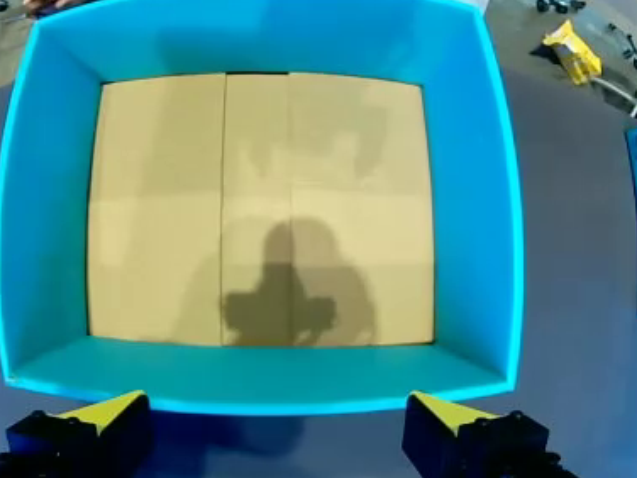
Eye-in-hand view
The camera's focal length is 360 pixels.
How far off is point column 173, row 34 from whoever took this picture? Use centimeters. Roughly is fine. About 26 centimeters
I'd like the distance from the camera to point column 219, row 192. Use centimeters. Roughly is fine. About 33 centimeters
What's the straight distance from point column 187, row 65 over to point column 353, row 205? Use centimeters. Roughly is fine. About 22 centimeters
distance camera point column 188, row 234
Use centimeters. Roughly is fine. About 33 centimeters
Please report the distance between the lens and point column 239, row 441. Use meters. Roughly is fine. About 0.32 meters
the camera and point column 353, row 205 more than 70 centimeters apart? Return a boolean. False
